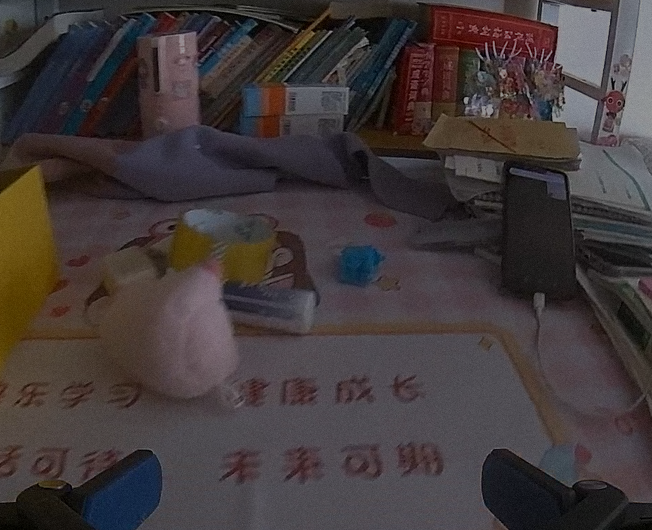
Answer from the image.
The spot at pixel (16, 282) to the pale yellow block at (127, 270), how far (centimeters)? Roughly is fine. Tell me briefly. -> Looks like 10 centimeters.
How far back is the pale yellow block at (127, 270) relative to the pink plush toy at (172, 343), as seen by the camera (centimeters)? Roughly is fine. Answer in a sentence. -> That's about 12 centimeters.
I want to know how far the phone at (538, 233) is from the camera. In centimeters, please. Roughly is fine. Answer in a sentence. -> That's 47 centimeters.
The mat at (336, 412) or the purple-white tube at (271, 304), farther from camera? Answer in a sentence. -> That would be the purple-white tube.
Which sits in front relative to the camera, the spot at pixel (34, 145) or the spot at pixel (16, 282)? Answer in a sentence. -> That's the spot at pixel (16, 282).
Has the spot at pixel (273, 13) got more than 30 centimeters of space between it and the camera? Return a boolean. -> true
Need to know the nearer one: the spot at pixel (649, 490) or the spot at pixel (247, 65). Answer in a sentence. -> The closer one is the spot at pixel (649, 490).
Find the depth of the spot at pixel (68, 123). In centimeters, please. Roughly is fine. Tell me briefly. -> 72 centimeters from the camera.
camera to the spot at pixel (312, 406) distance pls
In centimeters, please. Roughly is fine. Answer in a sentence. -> The depth is 33 centimeters.
